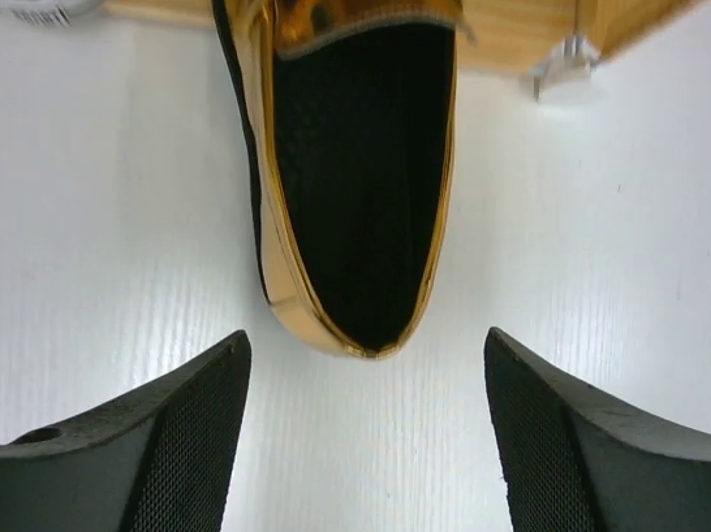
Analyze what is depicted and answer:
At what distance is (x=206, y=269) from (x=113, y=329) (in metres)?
0.052

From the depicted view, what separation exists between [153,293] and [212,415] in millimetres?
154

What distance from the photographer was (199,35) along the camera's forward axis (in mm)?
257

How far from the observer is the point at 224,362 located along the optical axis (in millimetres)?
122

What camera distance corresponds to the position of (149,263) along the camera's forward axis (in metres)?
0.250

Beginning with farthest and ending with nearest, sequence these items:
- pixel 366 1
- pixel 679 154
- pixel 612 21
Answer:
1. pixel 679 154
2. pixel 612 21
3. pixel 366 1

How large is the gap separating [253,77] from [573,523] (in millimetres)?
179

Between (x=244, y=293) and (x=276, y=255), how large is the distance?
81 mm

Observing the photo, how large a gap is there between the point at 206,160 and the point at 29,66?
0.296ft

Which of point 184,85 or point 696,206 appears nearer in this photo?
point 184,85

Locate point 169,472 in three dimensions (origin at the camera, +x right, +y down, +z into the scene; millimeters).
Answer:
(-33, 37, 89)

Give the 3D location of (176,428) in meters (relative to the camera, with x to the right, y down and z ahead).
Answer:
(-0.033, 0.030, 0.093)

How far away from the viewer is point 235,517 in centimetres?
25.4

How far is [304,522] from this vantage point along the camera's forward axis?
259 millimetres

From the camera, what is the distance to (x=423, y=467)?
0.270 metres

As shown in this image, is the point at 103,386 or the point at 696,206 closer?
the point at 103,386

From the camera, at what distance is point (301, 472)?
0.852 ft

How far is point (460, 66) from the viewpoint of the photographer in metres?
0.279

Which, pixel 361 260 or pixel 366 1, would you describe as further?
pixel 361 260

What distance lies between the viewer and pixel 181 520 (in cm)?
9.5

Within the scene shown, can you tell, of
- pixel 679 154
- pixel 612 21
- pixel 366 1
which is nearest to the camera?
pixel 366 1

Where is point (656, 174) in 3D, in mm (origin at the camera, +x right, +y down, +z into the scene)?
(180, -55, 299)

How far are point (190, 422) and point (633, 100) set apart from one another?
30.8 cm
